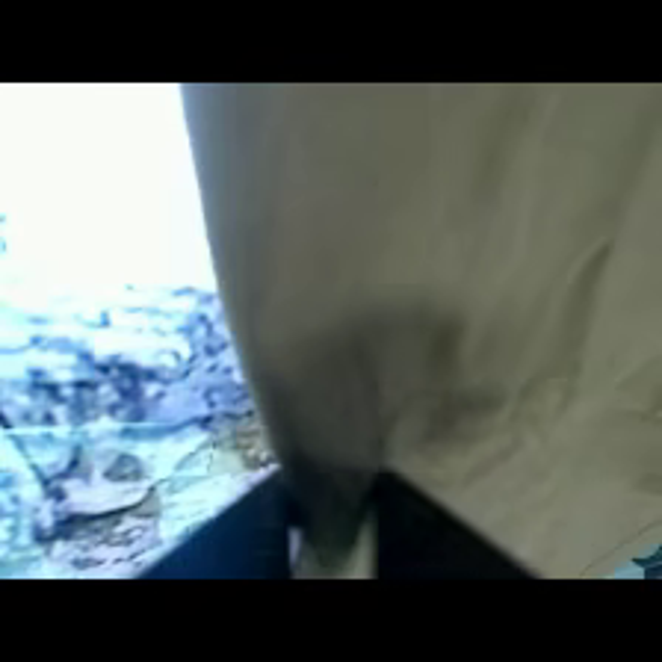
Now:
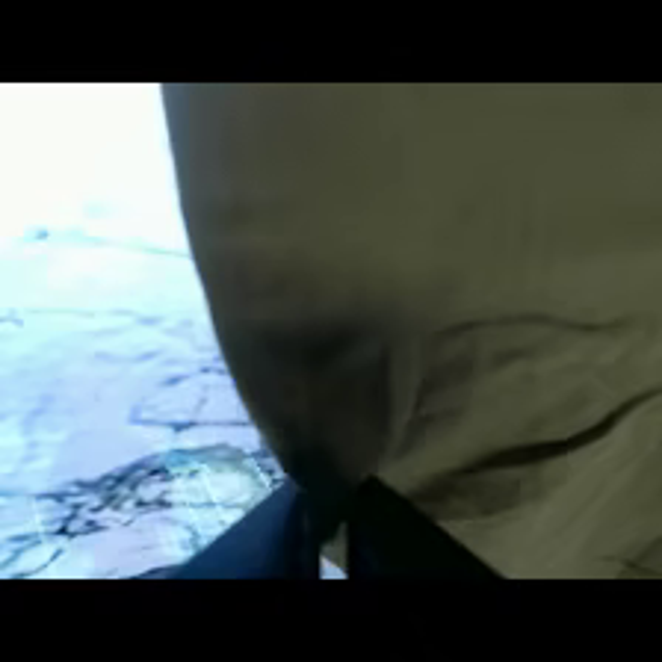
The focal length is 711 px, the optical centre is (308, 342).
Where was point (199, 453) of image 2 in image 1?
moved
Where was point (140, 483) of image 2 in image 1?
moved
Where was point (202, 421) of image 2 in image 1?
moved
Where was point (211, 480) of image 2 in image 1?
moved
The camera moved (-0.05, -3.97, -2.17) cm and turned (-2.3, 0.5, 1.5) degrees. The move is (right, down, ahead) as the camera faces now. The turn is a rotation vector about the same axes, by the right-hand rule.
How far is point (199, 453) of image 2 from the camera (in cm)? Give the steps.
In image 1: it moved, so can't triangulate
Depth ~ 17.7 cm
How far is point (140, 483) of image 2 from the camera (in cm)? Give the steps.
In image 1: it moved, so can't triangulate
Depth ~ 17.4 cm
